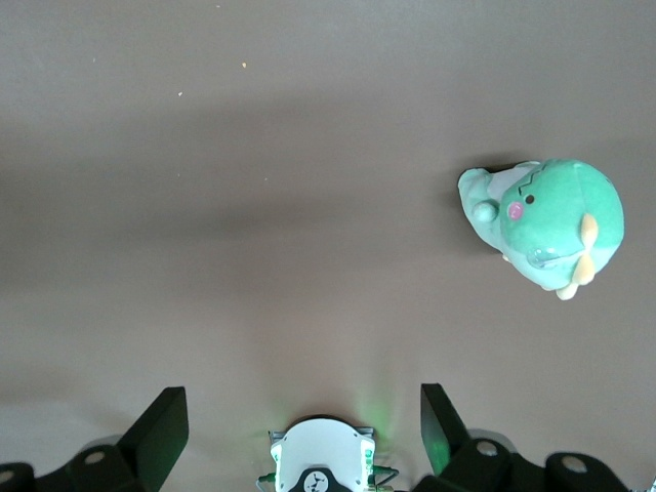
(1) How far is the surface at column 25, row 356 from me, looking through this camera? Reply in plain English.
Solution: The range from the camera to the surface at column 25, row 356 is 64.1 cm.
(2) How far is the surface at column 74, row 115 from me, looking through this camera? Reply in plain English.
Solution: The range from the camera to the surface at column 74, row 115 is 46.8 cm.
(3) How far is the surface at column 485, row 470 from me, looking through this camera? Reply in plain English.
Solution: The range from the camera to the surface at column 485, row 470 is 9.5 cm.
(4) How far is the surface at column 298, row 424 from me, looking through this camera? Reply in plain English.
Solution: The range from the camera to the surface at column 298, row 424 is 69.0 cm.
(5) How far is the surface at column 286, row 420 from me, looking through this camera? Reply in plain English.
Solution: The range from the camera to the surface at column 286, row 420 is 70.0 cm.
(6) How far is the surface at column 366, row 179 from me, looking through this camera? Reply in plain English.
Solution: The range from the camera to the surface at column 366, row 179 is 50.0 cm.
